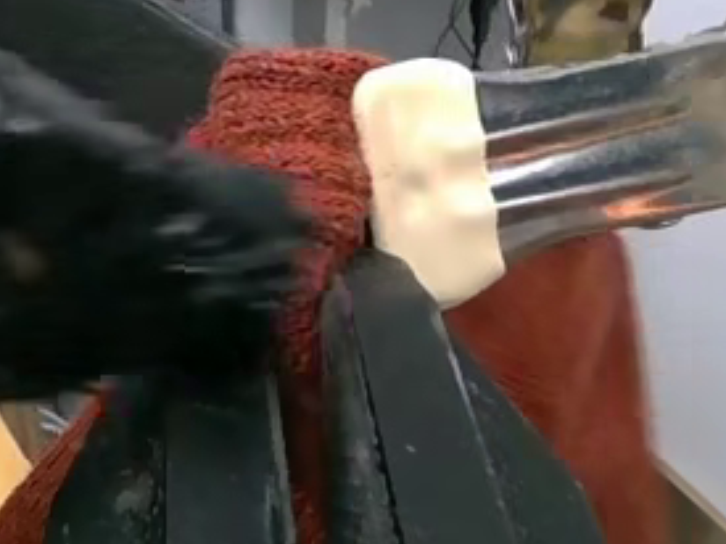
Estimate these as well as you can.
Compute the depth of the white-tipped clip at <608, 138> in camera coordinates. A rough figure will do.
around 111 mm
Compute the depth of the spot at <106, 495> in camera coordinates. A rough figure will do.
around 67 mm
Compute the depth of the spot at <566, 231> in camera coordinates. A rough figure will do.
around 109 mm
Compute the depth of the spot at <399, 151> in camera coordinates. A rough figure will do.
around 99 mm
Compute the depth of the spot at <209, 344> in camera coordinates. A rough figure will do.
around 74 mm
